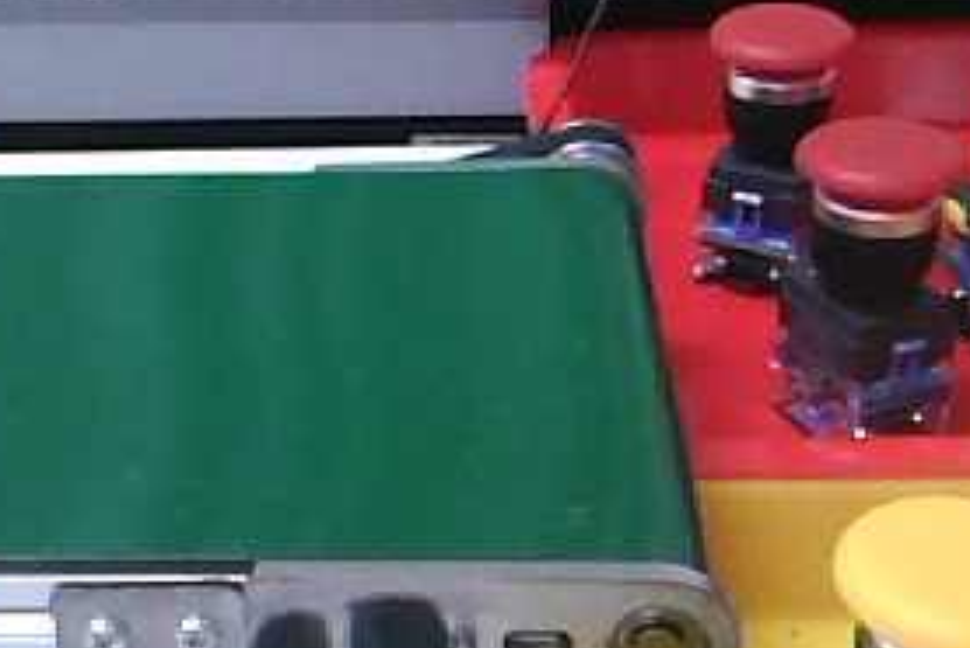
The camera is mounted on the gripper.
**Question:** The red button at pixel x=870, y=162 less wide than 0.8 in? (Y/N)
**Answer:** N

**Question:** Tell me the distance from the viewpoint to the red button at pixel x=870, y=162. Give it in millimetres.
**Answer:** 392 mm

